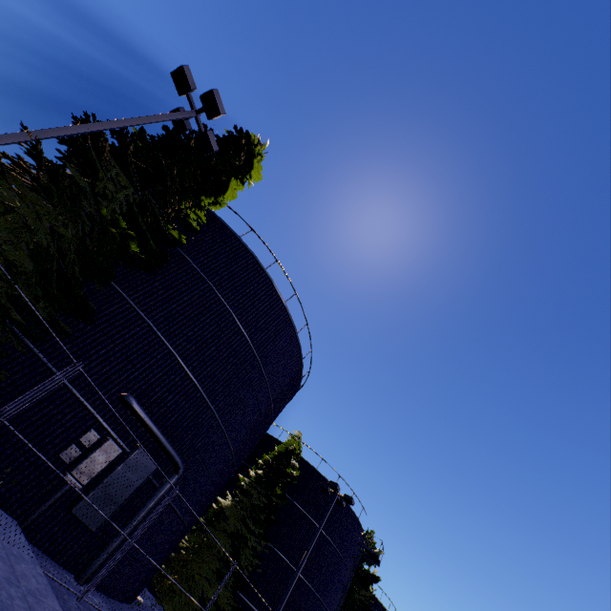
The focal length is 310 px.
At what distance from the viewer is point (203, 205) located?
10.7 meters

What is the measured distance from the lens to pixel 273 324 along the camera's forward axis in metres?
15.7

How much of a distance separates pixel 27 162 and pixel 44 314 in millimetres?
3558

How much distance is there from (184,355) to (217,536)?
10379 millimetres

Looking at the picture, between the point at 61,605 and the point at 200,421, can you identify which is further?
the point at 200,421

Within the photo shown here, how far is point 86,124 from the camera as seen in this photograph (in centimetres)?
761

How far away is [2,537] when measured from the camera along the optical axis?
6.55 metres

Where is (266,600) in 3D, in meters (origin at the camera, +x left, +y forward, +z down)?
(2.53, 19.98, 19.33)

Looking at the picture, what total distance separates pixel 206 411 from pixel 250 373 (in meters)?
2.66

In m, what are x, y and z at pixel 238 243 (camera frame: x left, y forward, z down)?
(3.39, 15.38, -3.10)

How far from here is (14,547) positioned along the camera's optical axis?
668cm

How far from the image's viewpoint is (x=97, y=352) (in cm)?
1029

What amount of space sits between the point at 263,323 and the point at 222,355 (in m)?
2.75

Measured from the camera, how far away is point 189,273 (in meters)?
13.3

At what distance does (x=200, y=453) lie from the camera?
12.7 metres

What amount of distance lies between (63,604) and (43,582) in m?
1.11

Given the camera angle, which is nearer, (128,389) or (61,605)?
(61,605)

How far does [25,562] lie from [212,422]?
6792 mm

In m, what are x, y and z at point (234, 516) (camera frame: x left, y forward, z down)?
(3.86, 16.58, 11.42)

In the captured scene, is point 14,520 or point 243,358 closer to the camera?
point 14,520

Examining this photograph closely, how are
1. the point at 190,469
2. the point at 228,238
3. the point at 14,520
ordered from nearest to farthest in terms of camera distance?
1. the point at 14,520
2. the point at 190,469
3. the point at 228,238

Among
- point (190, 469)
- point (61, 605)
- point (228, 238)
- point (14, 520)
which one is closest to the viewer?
point (61, 605)

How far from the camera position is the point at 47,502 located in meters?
8.50
